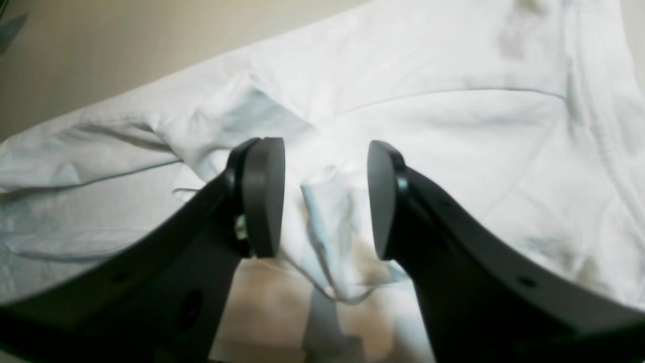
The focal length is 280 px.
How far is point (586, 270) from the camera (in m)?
0.144
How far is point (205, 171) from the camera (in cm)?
23.7
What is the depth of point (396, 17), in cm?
20.4
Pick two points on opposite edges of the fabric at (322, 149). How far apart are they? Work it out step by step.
Real size ~ 23.0 cm
Opposite edges: (322, 21), (322, 320)
Size in the image = 320 - 21 = 299 px
